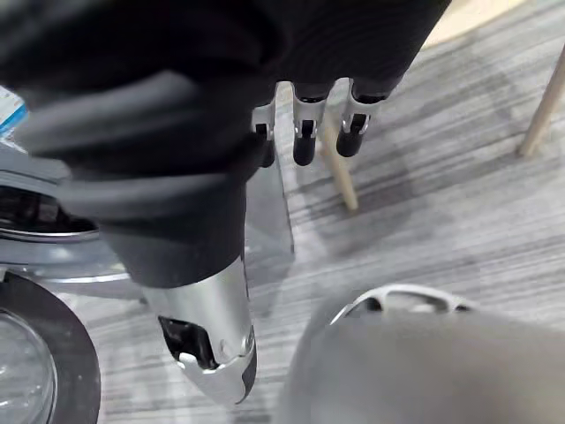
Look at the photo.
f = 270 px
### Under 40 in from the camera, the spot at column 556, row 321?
Yes

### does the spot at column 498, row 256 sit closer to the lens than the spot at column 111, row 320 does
Yes

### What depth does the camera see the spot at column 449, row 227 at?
Roughly 21.0 in

